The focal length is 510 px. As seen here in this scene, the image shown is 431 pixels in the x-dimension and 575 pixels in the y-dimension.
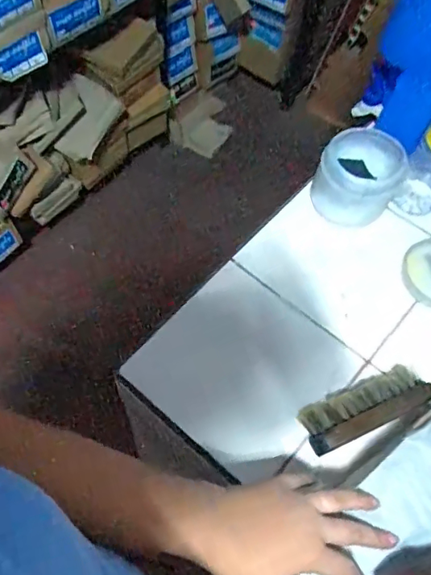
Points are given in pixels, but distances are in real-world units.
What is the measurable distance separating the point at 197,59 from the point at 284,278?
136.5 centimetres

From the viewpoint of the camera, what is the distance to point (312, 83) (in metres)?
1.990

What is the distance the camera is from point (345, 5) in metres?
1.808

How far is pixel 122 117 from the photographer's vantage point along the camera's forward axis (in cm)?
145.4

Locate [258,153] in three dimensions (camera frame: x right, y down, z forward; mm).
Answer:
(163, -539, 2120)

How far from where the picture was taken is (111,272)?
72.73 inches

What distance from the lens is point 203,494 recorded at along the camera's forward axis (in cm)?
37.4

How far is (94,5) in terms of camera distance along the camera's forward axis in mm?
1140

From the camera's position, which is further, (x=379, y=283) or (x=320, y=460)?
(x=379, y=283)

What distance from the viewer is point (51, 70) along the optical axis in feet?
3.944

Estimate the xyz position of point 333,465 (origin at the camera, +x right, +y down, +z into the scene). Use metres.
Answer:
(0.119, 0.183, 0.523)

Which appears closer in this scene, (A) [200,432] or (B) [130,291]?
(A) [200,432]

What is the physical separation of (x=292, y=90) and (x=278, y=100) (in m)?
0.060

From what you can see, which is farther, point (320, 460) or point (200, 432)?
point (200, 432)

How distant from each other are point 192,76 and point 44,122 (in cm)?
69.4

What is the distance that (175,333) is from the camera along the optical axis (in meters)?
0.576

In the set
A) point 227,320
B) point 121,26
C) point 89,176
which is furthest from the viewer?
point 89,176

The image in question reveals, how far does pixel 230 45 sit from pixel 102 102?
643mm

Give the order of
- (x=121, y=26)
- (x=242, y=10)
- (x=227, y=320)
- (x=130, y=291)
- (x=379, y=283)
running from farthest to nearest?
(x=130, y=291), (x=242, y=10), (x=121, y=26), (x=379, y=283), (x=227, y=320)

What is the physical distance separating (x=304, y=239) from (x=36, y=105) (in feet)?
2.926

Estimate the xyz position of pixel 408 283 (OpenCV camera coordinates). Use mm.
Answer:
(229, -3, 637)

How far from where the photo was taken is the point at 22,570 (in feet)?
0.612

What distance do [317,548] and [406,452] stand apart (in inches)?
5.11
